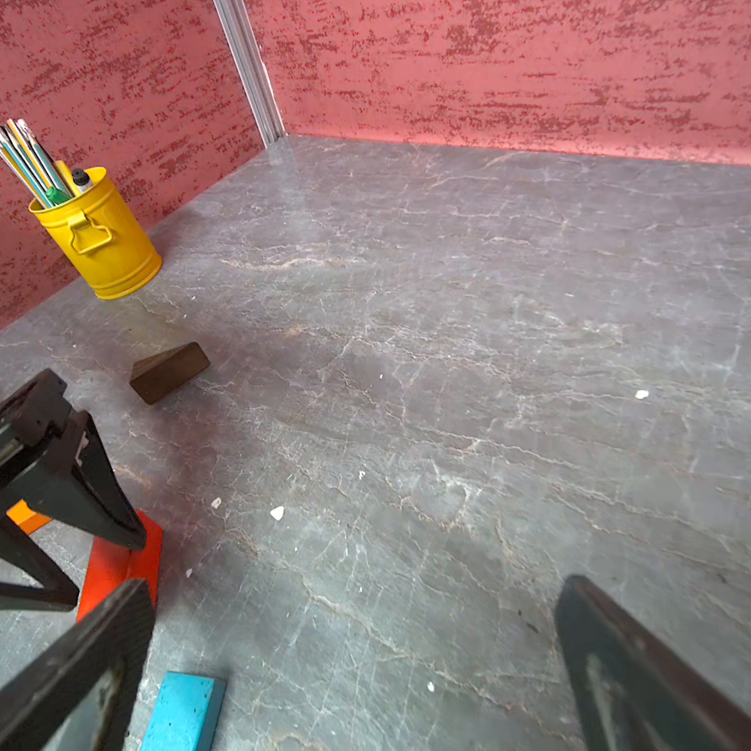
(1) does the tool need to go right to center on the red block
(yes/no)
Solution: No.
(2) From the fingertips, how far forward (along the gripper axis) is the red block?
Solution: Estimated 10.7 centimetres.
